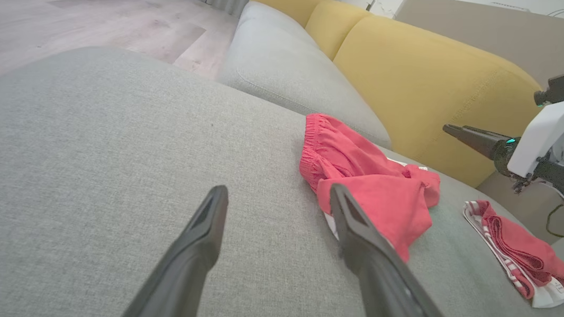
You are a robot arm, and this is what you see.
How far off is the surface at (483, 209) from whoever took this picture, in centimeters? Approximately 43.9 cm.
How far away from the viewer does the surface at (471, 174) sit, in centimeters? Depth: 81.9 cm.
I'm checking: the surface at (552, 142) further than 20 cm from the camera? yes
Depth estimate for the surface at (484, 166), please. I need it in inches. Around 31.6 in.
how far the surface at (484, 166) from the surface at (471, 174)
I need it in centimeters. The distance is about 4.4 cm.
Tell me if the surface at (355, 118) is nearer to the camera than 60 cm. no
